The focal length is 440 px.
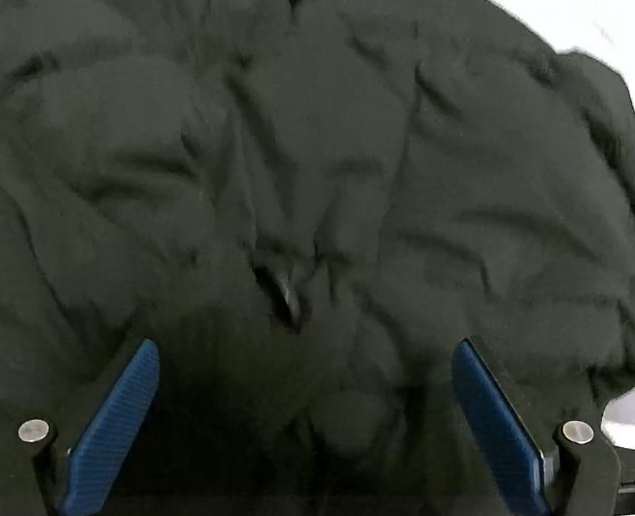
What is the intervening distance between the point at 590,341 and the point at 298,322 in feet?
0.368

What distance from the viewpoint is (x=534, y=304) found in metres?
0.154

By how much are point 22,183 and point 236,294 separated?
103mm

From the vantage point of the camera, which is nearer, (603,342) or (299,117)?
(603,342)

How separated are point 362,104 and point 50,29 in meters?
0.178

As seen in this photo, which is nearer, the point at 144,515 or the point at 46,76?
the point at 144,515

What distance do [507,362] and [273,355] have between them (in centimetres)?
8.3

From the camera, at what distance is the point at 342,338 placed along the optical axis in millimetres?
151

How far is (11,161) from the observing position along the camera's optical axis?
0.515 ft

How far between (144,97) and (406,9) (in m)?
0.193

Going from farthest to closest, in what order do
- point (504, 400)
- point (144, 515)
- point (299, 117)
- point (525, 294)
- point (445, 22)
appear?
1. point (445, 22)
2. point (299, 117)
3. point (525, 294)
4. point (144, 515)
5. point (504, 400)

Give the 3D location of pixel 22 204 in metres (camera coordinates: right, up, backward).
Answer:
(-0.118, 0.019, -0.147)

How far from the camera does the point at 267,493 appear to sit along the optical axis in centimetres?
14.5

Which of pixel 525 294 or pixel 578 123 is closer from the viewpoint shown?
pixel 525 294

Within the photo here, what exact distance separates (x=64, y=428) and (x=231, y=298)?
0.274ft

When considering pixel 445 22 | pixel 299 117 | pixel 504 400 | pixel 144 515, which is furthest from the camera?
pixel 445 22

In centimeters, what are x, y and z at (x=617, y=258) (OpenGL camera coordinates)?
(13.2, -0.3, -16.2)

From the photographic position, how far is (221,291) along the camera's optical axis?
15.0 centimetres

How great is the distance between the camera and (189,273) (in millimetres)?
152

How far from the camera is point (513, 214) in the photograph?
162 millimetres

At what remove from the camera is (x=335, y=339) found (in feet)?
0.494

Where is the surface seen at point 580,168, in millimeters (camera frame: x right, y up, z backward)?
(121, 39, -174)

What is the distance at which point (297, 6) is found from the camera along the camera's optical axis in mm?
270
